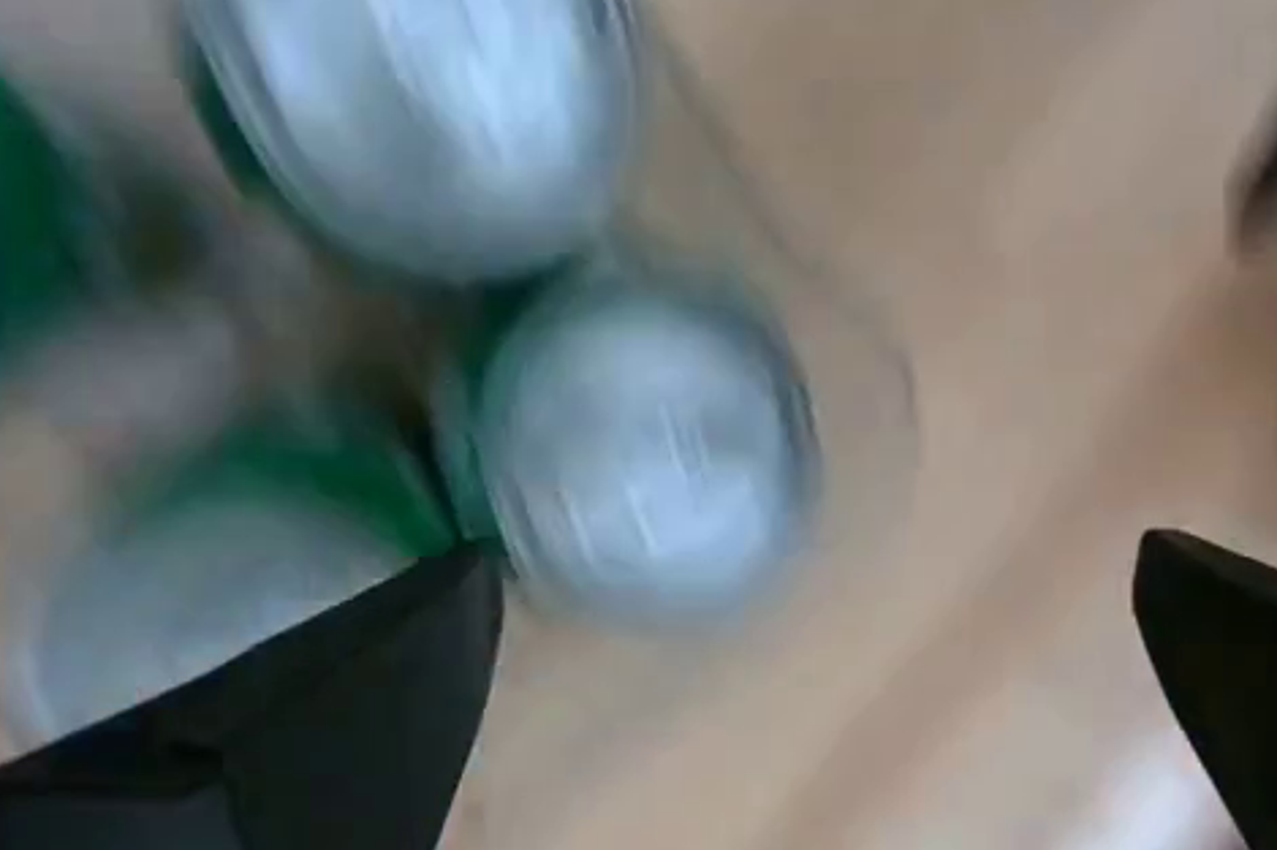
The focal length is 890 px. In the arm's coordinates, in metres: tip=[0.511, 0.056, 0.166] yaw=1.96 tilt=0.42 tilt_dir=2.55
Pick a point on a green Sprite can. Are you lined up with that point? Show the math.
Green Sprite can: pixel (414, 71)
Where the gripper would land: (723, 520)
Offset right in the picture ≈ -0.044 m
Offset up in the picture ≈ 0.066 m
Picture right, in the arm's axes = (cos(yaw), sin(yaw)) = (cos(1.96), sin(1.96)) = (-0.379, 0.925)
Picture up, in the arm's axes = (-sin(yaw), cos(yaw)) = (-0.925, -0.379)
Move = offset right · picture right + offset up · picture up = -0.044 · (-0.379, 0.925) + 0.066 · (-0.925, -0.379) = (-0.044, -0.066) m
Goal = tip + move = (0.511, 0.056) + (-0.044, -0.066) = (0.467, -0.010) m
Distance to move = √((-0.044)² + (-0.066)²) = 0.079 m
Lined up (within 0.02 m)? 0.079 ≥ 0.02, so no
